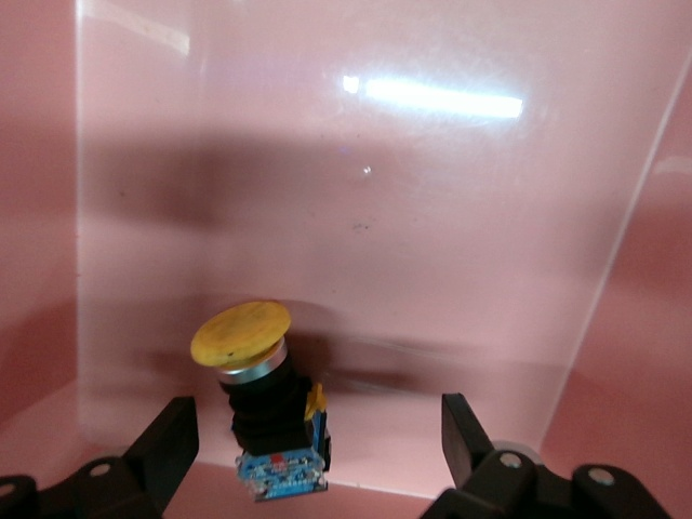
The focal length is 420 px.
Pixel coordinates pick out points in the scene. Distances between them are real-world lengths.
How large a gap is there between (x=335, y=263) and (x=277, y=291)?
2.8 centimetres

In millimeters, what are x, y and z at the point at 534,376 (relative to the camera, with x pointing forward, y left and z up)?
(185, -83, -51)

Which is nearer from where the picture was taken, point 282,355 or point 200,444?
point 282,355

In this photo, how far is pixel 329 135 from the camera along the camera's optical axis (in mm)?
160

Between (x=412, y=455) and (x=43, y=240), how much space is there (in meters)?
0.183

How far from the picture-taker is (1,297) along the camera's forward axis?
0.481 ft

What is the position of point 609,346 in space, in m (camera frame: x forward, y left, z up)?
(0.162, -0.102, -0.033)

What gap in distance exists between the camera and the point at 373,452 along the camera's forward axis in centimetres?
19.9

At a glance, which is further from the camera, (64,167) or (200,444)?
(200,444)

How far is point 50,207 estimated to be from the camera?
0.522 ft

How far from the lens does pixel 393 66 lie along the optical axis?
0.501 ft

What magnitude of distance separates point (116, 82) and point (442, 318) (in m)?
0.159

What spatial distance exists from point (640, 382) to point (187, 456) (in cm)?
15.8

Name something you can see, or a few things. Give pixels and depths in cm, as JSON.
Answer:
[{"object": "button", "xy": [265, 406], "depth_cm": 15.9}]

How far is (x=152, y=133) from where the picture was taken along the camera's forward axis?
0.530 ft

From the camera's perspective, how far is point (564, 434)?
179 millimetres

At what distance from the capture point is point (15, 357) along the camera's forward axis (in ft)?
0.519
